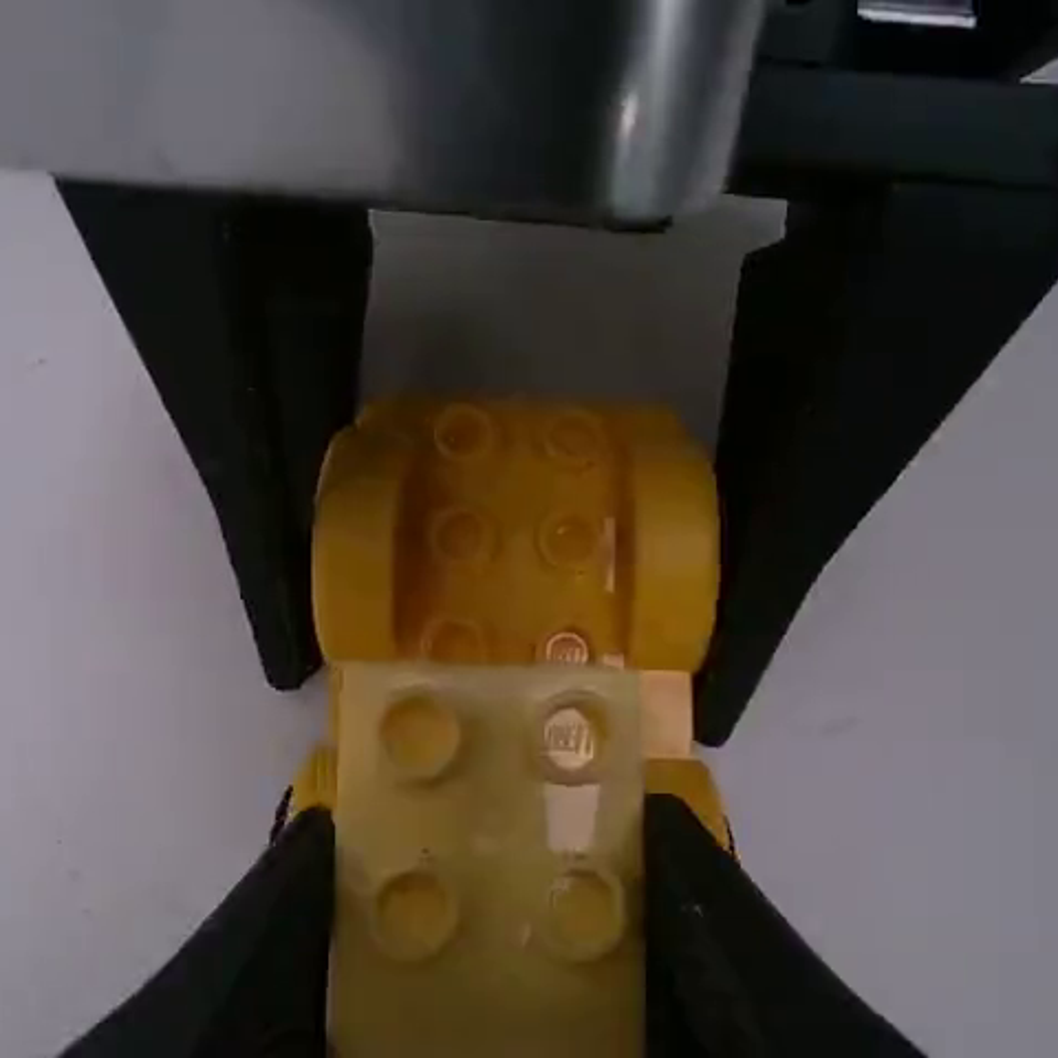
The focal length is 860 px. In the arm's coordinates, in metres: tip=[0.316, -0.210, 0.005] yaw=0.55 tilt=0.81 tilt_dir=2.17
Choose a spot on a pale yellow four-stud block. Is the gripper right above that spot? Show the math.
Pale yellow four-stud block: pixel (488, 805)
Where the gripper would land: (492, 849)
Gap right in the picture ≈ 0.000 m
Gap up in the picture ≈ 0.004 m
Picture right, in the arm's axes = (cos(yaw), sin(yaw)) = (cos(0.55), sin(0.55)) = (0.853, 0.523)
Picture up, in the arm's axes = (-sin(yaw), cos(yaw)) = (-0.523, 0.853)
Move = gap right * picture right + gap up * picture up = 0.000 * (0.853, 0.523) + 0.004 * (-0.523, 0.853) = (-0.002, 0.003) m
Target = tip + move = (0.316, -0.210) + (-0.002, 0.003) = (0.314, -0.207) m
Distance to move = sqrt((-0.002)^2 + 0.003^2) = 0.004 m
Lined up (within 0.02 m)? 0.004 < 0.02, so yes
